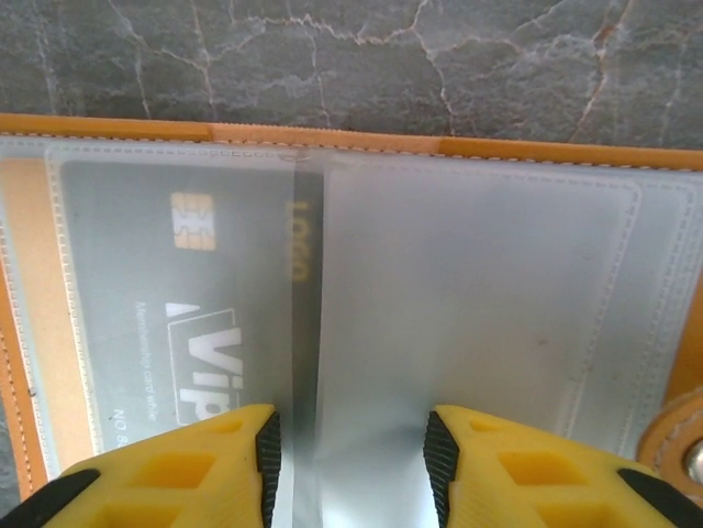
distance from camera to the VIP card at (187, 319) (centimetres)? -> 8.8cm
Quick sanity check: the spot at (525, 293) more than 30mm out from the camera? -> Yes
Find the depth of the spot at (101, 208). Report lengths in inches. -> 3.3in
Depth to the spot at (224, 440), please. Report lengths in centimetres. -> 7.2cm
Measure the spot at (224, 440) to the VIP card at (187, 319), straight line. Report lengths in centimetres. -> 2.7cm
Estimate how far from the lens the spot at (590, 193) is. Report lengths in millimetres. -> 69mm
